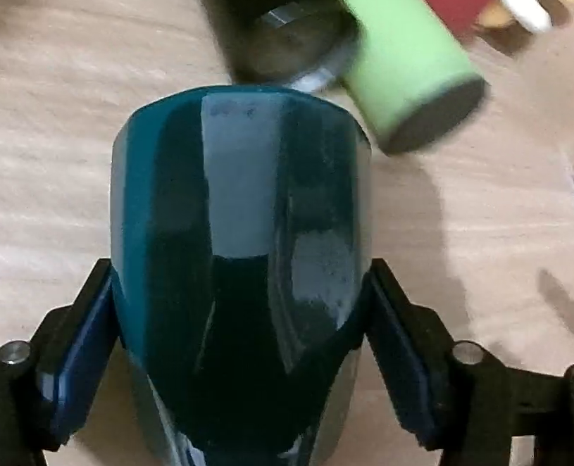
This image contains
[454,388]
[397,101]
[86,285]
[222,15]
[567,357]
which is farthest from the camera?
[567,357]

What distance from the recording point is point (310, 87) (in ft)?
0.68

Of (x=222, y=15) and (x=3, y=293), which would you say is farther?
(x=222, y=15)

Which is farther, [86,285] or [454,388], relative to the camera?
[86,285]

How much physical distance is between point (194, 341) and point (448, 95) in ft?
0.53

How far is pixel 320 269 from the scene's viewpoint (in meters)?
0.09

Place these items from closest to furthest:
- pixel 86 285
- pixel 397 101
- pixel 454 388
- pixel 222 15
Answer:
pixel 454 388, pixel 86 285, pixel 222 15, pixel 397 101

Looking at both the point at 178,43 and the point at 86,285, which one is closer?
the point at 86,285

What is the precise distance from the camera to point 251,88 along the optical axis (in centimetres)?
8.9

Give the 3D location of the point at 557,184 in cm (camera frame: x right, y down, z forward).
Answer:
(24.4, -3.2, 33.2)

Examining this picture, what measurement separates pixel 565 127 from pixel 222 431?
0.43 meters

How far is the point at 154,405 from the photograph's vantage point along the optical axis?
0.09 m

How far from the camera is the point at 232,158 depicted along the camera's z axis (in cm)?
8.7

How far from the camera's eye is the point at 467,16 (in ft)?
0.82

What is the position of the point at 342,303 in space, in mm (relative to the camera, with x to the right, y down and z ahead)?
(12, 16, 96)

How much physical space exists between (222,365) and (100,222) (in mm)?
77

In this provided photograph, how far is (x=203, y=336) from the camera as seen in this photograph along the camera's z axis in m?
0.09

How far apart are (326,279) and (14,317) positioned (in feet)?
0.31

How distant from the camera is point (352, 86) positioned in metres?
0.21

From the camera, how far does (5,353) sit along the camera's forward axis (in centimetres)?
7.0

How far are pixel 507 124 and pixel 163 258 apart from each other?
1.102 feet

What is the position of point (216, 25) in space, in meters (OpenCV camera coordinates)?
(-0.030, -0.090, 0.172)

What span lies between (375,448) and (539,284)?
171mm
